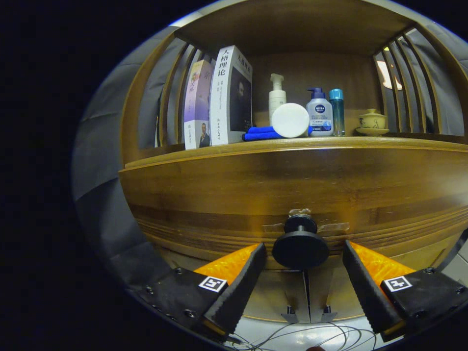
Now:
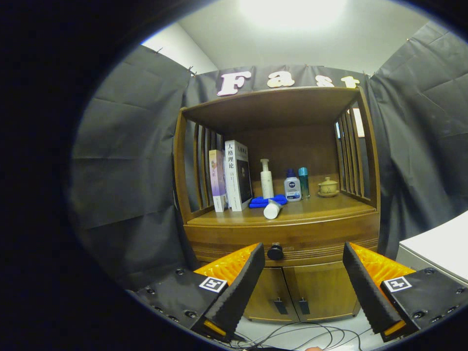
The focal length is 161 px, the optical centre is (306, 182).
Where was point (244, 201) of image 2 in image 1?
[236, 130]
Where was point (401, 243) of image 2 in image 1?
out of view
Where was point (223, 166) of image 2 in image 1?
[211, 82]
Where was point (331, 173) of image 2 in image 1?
[374, 109]
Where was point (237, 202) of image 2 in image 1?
[223, 128]
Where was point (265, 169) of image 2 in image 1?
[276, 88]
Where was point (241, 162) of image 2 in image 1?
[239, 75]
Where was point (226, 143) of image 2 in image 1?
[222, 50]
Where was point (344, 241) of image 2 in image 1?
[444, 204]
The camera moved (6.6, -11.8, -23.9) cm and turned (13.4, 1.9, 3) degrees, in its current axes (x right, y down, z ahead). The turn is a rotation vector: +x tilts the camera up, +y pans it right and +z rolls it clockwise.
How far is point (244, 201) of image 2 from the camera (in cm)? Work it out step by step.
In image 1: (236, 130)
Lens distortion: too large to triangulate
Depth ≈ 53.4 cm
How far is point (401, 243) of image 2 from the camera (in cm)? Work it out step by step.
In image 1: out of view, so can't triangulate
Depth ≈ 38.2 cm
